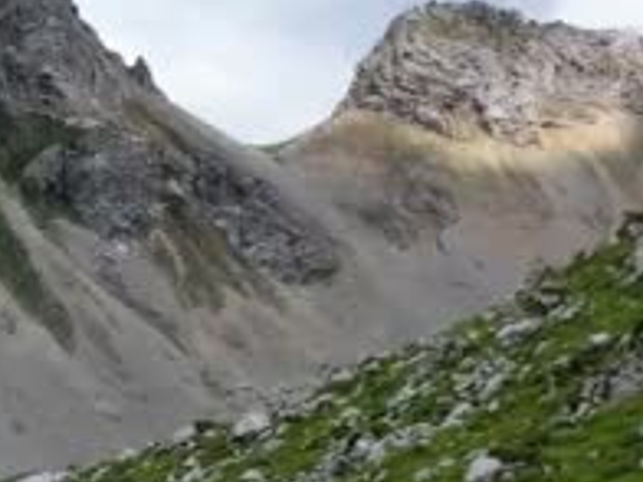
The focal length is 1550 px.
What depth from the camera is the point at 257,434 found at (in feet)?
132

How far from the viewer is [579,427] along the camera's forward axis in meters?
27.8

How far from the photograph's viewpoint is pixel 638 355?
29.7 m

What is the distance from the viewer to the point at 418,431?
33042 millimetres

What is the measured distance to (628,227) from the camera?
146 ft

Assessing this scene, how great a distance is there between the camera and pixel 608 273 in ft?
129

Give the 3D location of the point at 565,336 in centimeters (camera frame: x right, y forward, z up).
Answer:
(526, 3479, -209)

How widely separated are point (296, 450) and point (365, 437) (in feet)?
7.87

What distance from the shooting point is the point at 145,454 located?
4572cm

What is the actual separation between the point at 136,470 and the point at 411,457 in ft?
45.6

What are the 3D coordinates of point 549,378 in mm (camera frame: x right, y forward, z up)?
(4528, 32023, -2786)

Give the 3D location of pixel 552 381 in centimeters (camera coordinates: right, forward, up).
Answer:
(455, 3169, -282)

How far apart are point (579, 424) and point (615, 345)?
3495 mm

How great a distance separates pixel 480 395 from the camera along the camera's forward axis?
110ft

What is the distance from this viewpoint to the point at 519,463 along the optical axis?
26.7m

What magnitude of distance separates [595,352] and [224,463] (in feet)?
36.0

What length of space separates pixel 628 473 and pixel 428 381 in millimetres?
13165
